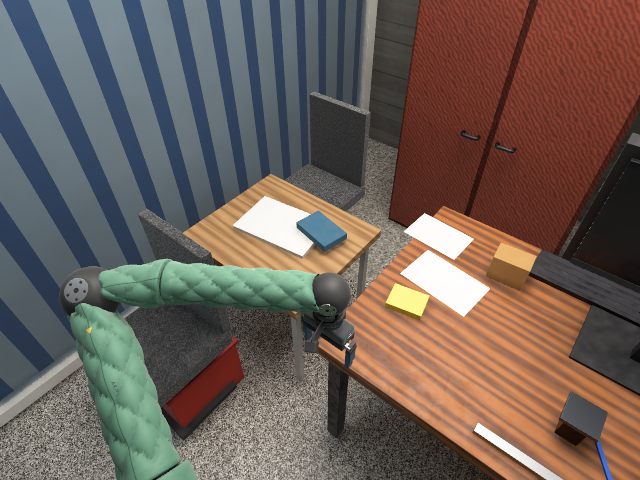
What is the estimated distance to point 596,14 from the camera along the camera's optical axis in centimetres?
158.3

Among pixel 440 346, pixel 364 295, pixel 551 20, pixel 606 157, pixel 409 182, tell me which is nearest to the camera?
pixel 440 346

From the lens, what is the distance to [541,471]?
1.117 meters

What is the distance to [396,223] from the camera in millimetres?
2928

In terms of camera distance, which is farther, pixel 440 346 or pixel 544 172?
pixel 544 172

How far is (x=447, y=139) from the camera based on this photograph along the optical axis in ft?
7.471

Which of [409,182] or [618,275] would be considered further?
[409,182]

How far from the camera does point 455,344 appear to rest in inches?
55.46

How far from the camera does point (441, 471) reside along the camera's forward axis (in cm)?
181.3

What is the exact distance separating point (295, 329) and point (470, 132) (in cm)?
132.6

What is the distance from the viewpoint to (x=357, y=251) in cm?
185.4

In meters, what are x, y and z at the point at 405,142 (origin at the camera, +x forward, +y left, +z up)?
(2.464, -0.495, 0.564)

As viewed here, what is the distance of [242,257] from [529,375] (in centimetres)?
116.2

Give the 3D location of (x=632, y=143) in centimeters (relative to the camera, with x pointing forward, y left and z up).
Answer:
(100.6, -73.8, 22.8)

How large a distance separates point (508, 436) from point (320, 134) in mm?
1692

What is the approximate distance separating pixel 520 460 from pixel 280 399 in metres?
1.174

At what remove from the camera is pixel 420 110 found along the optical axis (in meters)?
2.284

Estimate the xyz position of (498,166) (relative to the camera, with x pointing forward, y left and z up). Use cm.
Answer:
(217.6, -91.3, 37.6)

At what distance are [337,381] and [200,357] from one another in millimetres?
530

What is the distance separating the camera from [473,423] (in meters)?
1.224

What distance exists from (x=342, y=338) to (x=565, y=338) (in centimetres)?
94.3

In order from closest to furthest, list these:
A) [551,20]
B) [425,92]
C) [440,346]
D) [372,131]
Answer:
[440,346] < [551,20] < [425,92] < [372,131]

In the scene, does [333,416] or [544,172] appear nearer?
[333,416]
